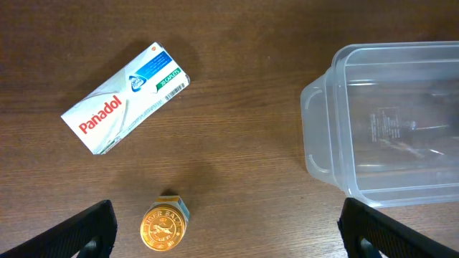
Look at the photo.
The image puts the white Panadol box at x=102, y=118 at a depth of 0.226m.
The left/right displacement of the white Panadol box relative to the tool tip is 0.124m to the left.
The lateral and vertical move bringing the gripper in line with the small gold-lidded jar is 0.056m to the left and 0.090m down.
Projected onto the approach axis, the distance from the fingertips to the small gold-lidded jar comes to 0.076m.
